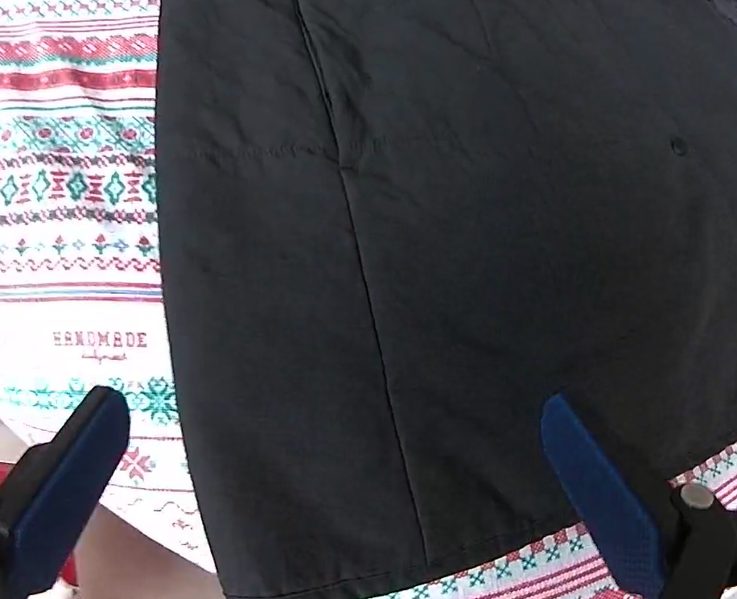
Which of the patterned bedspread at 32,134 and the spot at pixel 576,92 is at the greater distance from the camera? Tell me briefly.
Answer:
The spot at pixel 576,92 is more distant.
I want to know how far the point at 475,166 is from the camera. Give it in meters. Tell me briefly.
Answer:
0.212 metres or so.
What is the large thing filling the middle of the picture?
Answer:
A piece of black fabric, possibly a garment
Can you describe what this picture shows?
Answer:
A gripper with two blue-padded fingers is held over a black piece of fabric spread on a white cloth with red and green festive patterns.
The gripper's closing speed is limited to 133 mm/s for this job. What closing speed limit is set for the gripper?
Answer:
133 mm/s
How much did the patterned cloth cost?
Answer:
Can't tell from the photo
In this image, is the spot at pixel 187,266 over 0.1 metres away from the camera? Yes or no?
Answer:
Yes
